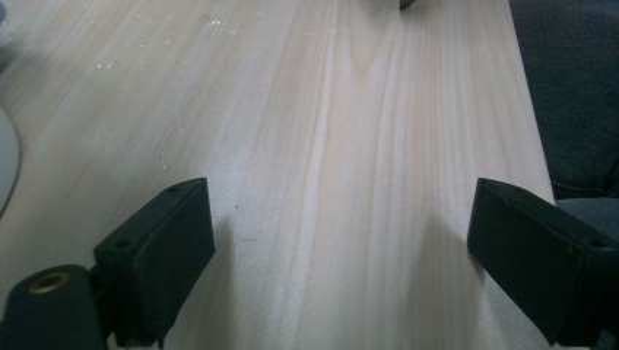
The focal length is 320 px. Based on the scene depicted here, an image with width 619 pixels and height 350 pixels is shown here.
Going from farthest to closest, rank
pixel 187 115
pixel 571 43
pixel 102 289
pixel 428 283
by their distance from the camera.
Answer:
pixel 571 43 → pixel 187 115 → pixel 428 283 → pixel 102 289

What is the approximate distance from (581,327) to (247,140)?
0.357 feet

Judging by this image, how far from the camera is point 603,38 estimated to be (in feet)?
0.78

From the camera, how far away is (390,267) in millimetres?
103

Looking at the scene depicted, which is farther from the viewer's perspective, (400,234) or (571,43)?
(571,43)

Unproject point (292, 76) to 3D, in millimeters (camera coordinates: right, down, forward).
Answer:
(-8, -44, 142)

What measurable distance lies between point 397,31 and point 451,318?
0.13m

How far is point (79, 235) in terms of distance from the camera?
104 millimetres

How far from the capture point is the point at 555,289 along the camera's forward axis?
64 mm

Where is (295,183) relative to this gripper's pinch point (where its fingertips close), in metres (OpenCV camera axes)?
(-0.015, -0.005, 0.003)

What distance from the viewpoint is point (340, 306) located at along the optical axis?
0.317ft

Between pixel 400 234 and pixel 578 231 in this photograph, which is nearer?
pixel 578 231

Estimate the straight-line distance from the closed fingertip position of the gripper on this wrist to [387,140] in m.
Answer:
0.03

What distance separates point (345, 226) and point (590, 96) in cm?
24.1

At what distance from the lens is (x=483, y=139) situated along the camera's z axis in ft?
0.42

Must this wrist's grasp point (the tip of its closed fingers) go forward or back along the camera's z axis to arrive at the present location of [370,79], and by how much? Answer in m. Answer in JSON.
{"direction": "forward", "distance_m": 0.029}

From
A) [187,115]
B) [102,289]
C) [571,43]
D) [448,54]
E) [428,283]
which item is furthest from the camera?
[571,43]

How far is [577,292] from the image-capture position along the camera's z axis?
0.06 m

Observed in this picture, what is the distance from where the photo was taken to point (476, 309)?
0.10 meters

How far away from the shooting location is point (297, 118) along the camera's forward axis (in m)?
0.13

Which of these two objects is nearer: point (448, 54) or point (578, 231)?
point (578, 231)

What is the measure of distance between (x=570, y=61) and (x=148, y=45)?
0.29 meters

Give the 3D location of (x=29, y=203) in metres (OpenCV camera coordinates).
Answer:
(-0.096, 0.010, 0.108)

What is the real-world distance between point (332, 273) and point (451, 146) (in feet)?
0.23

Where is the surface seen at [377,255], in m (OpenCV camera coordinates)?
(0.022, 0.027, 0.105)

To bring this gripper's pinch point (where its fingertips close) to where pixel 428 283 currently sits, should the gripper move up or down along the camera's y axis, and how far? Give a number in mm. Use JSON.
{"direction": "down", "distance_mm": 27}

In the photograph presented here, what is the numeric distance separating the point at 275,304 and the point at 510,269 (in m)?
0.07
